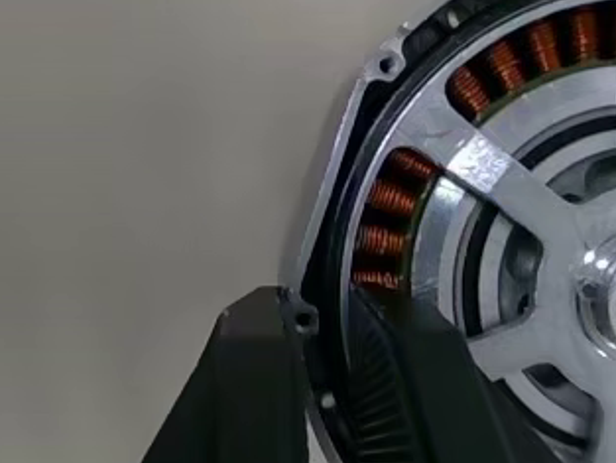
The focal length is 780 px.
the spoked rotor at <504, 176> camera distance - 10.0 cm
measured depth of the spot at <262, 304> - 8.6 cm
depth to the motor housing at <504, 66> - 10.2 cm
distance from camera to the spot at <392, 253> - 10.4 cm
